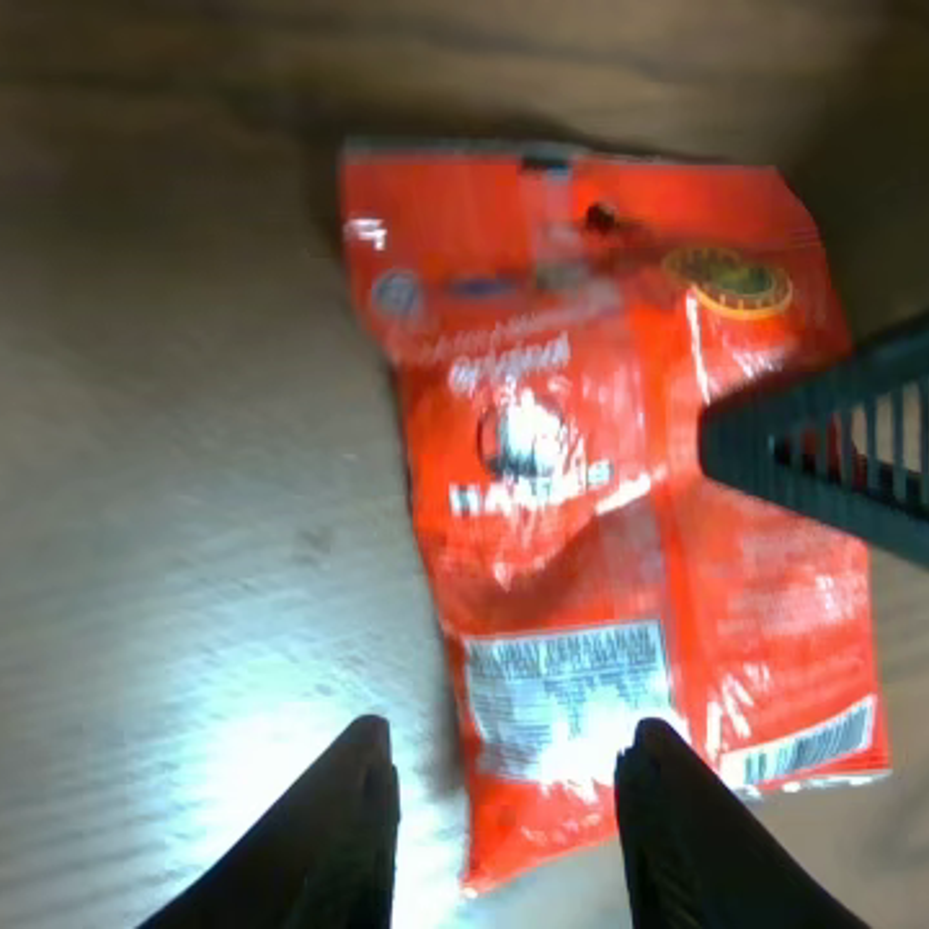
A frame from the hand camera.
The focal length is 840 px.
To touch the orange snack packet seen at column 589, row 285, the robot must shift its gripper 19 mm to the right, 29 mm up and 103 mm forward.
